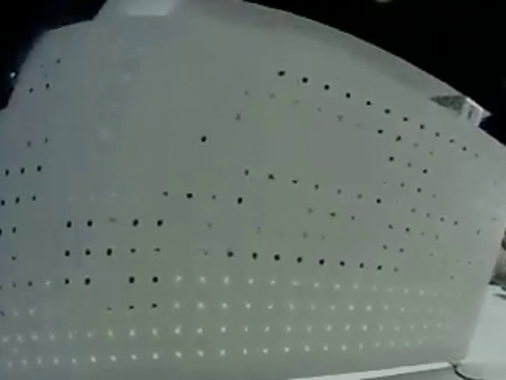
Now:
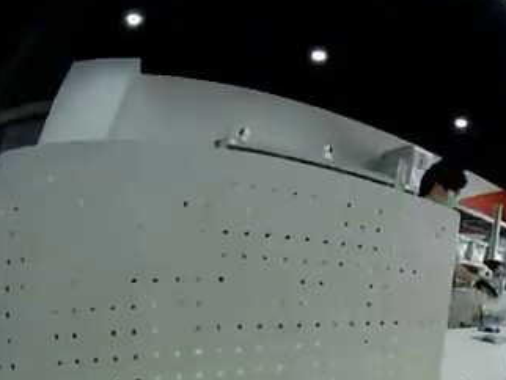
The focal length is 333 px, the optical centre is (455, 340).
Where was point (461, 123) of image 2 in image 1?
out of view
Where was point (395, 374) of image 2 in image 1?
[431, 313]
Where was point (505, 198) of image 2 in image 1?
out of view
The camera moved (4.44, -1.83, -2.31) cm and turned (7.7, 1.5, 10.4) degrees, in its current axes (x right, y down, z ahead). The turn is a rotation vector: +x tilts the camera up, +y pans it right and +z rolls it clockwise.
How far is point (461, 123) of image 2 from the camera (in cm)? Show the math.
In image 1: out of view, so can't triangulate
Depth by eye ≈ 322.8 cm
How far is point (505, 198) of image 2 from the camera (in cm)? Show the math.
In image 1: out of view, so can't triangulate
Depth by eye ≈ 459.0 cm
